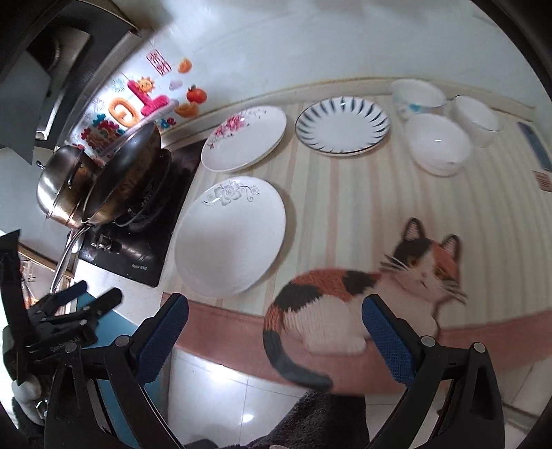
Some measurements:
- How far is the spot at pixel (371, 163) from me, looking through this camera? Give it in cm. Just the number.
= 31.0
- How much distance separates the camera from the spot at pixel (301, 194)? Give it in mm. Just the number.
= 331
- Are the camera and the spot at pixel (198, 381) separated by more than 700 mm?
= Yes
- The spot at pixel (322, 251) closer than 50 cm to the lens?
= Yes
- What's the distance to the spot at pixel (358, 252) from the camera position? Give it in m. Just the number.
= 0.262
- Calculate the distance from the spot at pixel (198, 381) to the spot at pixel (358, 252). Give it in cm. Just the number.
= 128.4
